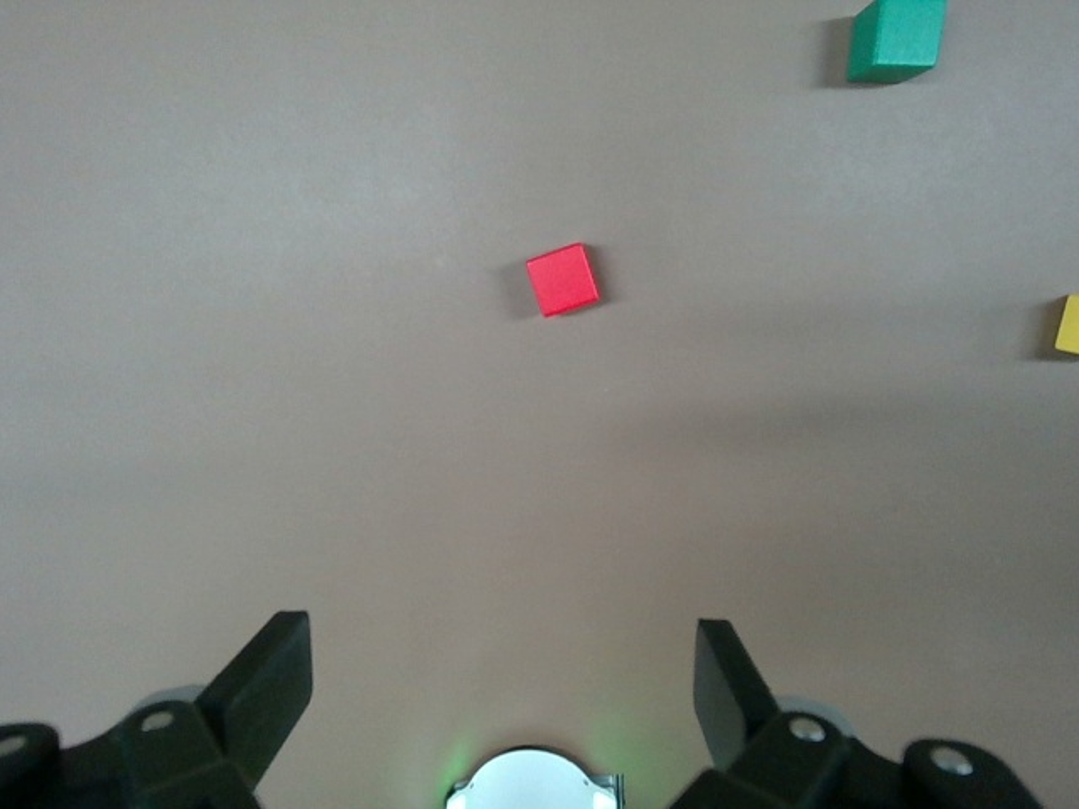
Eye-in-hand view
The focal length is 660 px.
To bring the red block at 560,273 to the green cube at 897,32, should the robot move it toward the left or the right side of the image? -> right
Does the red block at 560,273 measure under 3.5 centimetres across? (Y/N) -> N
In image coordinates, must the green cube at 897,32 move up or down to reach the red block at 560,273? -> down
